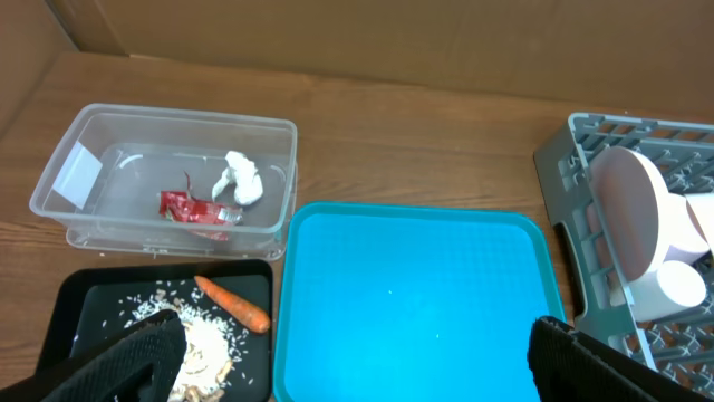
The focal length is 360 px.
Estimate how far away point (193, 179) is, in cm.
58.7
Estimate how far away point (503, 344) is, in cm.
51.2
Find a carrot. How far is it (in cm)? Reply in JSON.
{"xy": [243, 310], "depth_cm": 48.1}
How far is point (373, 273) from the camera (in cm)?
54.5
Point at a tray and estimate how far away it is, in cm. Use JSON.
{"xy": [420, 286], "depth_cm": 54.1}
